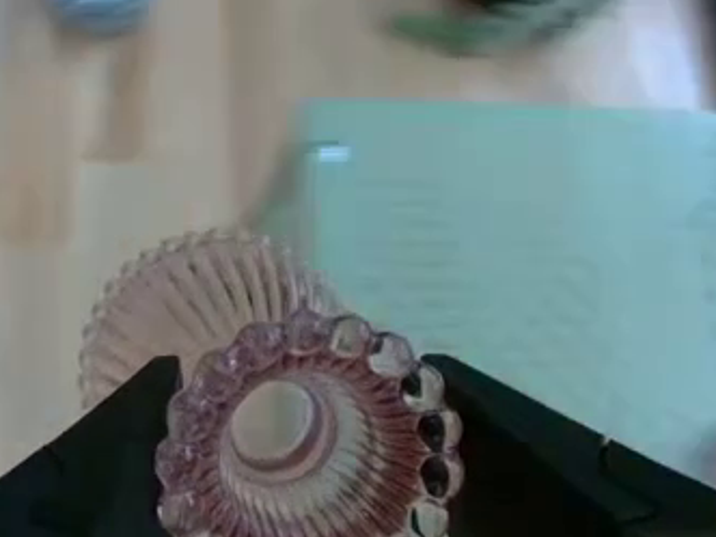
Question: depth from camera for the spot at column 5, row 419
I need it in metres. Tell me briefly.
Answer: Maybe 0.335 m.

Question: Which sits in front relative to the camera, the spot at column 553, row 65 or the spot at column 514, row 171? Answer in a sentence.
Answer: It's the spot at column 514, row 171.

Question: Measure how far the spot at column 553, row 65 and the spot at column 514, row 171 are from each other. I need it in metres. Tell me briefly.
Answer: approx 0.228 m

Question: What's the camera's distance to the spot at column 505, row 184, in metres? Answer in a sentence.
Answer: It's about 0.300 m away.

Question: Let me know the depth of the spot at column 462, row 229. I need it in metres. Tell me briefly.
Answer: Maybe 0.288 m.

Question: Estimate the real-world distance between the spot at column 505, row 184 and the spot at column 462, row 229. I need it in metres. Tell me briefly.
Answer: Approximately 0.029 m.

Question: Depth of the spot at column 210, row 475 from the viewer, in metres? Tell me briefly.
Answer: Around 0.086 m.

